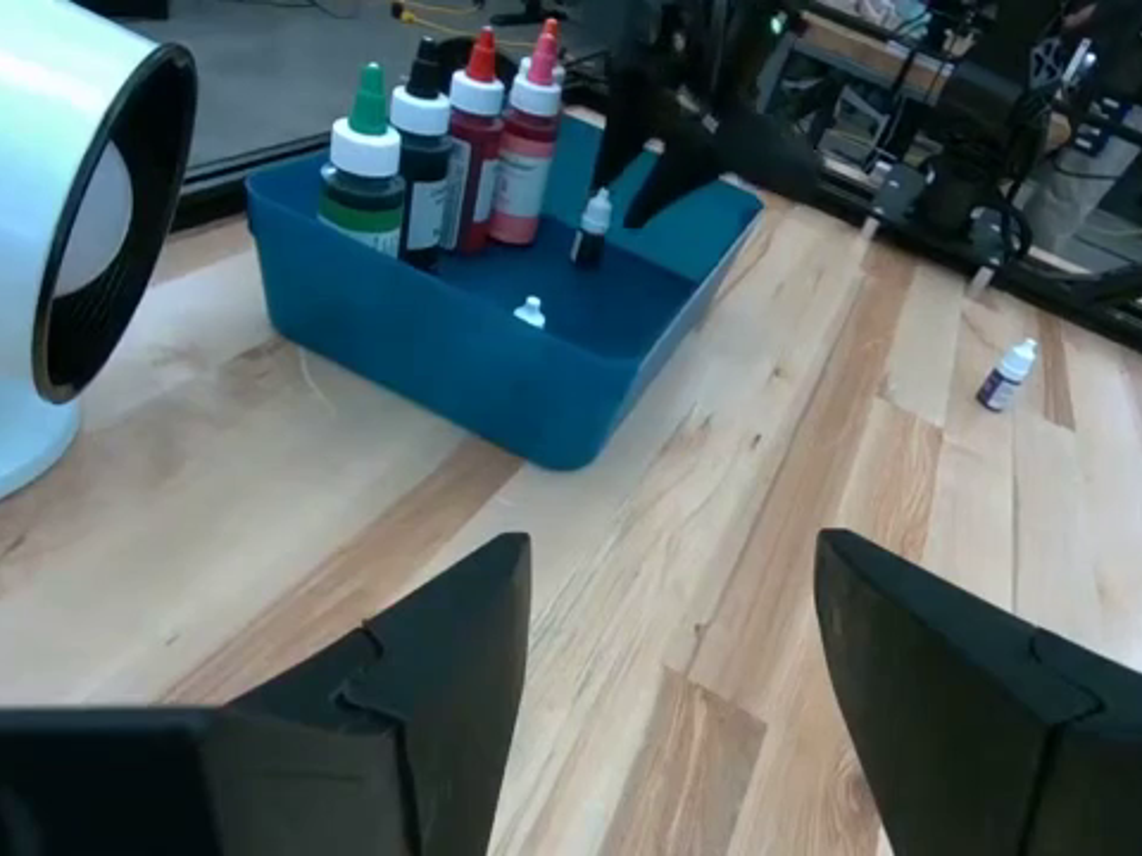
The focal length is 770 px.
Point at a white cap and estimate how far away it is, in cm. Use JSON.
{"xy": [362, 155], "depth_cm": 31.1}
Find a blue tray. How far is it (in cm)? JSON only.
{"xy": [538, 388], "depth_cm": 30.7}
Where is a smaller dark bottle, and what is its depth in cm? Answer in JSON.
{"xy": [422, 108], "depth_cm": 36.0}
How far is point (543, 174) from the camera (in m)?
0.46
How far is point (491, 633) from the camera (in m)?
0.08
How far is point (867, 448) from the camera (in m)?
0.42
